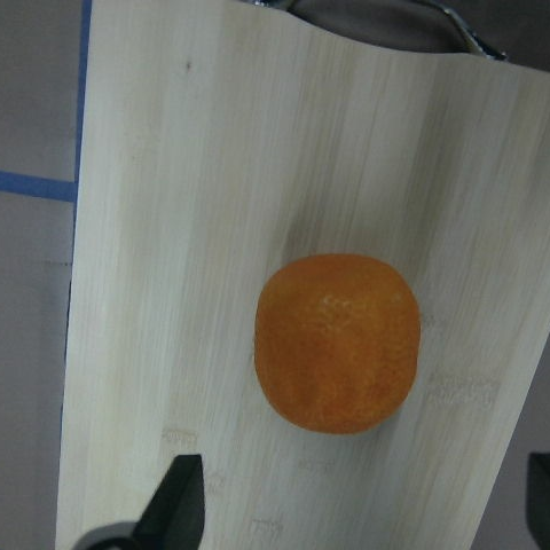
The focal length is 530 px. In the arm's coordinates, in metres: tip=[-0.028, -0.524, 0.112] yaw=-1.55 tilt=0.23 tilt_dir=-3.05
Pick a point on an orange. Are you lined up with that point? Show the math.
Orange: at (337, 323)
Where the gripper would land: (349, 389)
Offset right in the picture ≈ -0.004 m
Offset up in the picture ≈ 0.025 m
Picture right, in the arm's axes = (cos(yaw), sin(yaw)) = (cos(-1.55), sin(-1.55)) = (0.021, -1.000)
Picture up, in the arm's axes = (-sin(yaw), cos(yaw)) = (1.000, 0.021)
Move = offset right × picture right + offset up × picture up = -0.004 × (0.021, -1.000) + 0.025 × (1.000, 0.021) = (0.025, 0.005) m
New position = tip + move = (-0.028, -0.524) + (0.025, 0.005) = (-0.003, -0.519) m
Length of the move = √(0.025² + 0.005²) = 0.025 m
Lined up (within 0.02 m)? 0.025 ≥ 0.02, so no
